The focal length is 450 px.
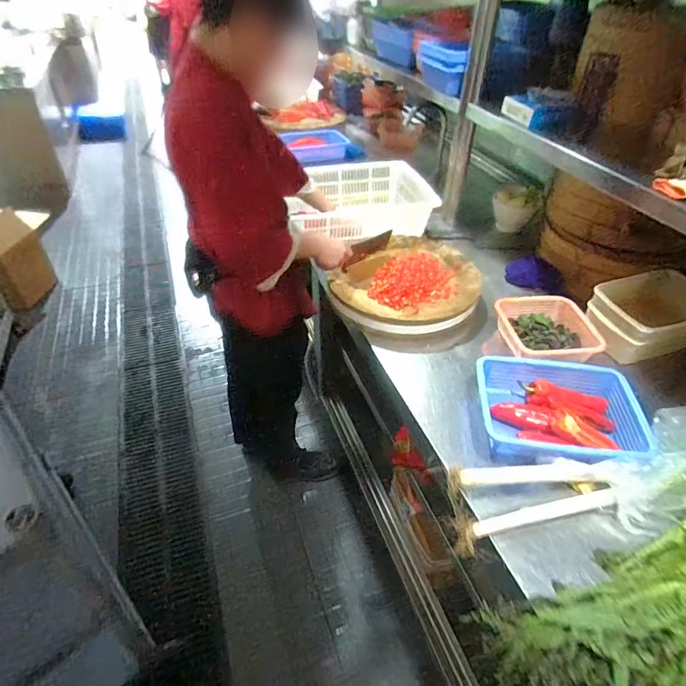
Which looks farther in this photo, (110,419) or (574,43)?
(110,419)

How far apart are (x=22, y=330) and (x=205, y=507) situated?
4.727 feet

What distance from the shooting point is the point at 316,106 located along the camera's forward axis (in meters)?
2.224

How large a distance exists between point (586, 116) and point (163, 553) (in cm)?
179.7

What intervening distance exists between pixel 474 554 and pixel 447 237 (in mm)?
1095

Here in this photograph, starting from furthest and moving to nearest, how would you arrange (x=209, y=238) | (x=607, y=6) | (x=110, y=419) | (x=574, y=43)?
1. (x=110, y=419)
2. (x=574, y=43)
3. (x=607, y=6)
4. (x=209, y=238)

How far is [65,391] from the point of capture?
2021 mm

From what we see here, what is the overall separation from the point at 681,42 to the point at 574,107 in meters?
0.265

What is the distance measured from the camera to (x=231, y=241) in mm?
1070

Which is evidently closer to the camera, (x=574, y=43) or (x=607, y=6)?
(x=607, y=6)

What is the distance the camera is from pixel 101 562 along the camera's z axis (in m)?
1.290

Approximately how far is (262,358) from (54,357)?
3.867 feet

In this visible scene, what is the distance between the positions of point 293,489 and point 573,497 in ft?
3.553

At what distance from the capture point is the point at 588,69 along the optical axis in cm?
106.9

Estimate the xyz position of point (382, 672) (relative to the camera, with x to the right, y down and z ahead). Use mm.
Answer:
(116, 967, 1309)

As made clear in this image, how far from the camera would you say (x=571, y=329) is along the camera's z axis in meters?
1.114

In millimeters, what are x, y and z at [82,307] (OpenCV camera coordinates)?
(-1437, -194, 2460)

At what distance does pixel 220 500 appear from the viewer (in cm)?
166.4

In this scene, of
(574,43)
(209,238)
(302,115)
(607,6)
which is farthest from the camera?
(302,115)

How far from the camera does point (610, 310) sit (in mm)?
1036

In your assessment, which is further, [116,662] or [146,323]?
[146,323]

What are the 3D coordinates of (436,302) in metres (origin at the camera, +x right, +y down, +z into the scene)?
(0.236, -0.102, 1.127)

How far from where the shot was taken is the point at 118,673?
1149 millimetres
